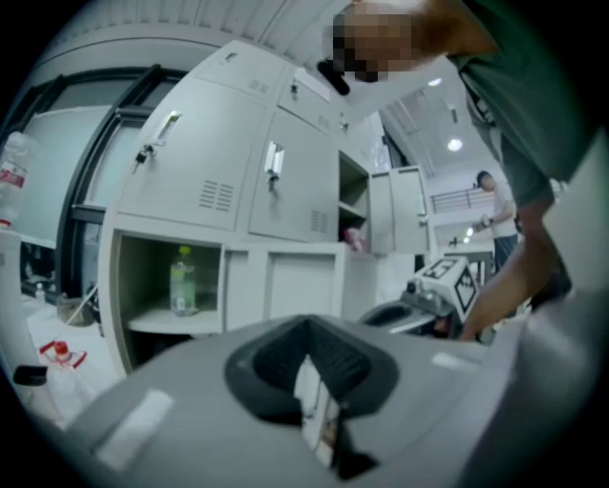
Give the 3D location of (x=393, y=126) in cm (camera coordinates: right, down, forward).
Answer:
(242.8, -323.9, 291.4)

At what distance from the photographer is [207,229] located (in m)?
0.26

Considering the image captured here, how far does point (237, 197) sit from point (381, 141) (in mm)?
2693

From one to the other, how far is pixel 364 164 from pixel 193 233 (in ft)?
2.49

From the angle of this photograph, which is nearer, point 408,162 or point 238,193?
point 238,193

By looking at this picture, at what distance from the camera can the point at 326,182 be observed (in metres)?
0.46

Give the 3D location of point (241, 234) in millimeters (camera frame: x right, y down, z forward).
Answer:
(-142, -18, 298)

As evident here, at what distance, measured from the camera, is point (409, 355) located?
42 mm

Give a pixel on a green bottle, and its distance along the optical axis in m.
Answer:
[181, 281], 0.290 m

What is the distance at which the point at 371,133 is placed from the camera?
1.77 metres

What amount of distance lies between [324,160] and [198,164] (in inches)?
15.31

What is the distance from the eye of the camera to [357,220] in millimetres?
721

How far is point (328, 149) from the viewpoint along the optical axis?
19.05 inches

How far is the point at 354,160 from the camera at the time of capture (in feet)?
1.91

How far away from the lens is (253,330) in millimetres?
75

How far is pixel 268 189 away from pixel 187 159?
19.6 cm

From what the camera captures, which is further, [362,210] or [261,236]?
[362,210]

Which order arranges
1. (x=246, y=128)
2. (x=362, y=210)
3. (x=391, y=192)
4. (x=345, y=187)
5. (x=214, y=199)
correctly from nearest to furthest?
(x=214, y=199) < (x=246, y=128) < (x=391, y=192) < (x=362, y=210) < (x=345, y=187)
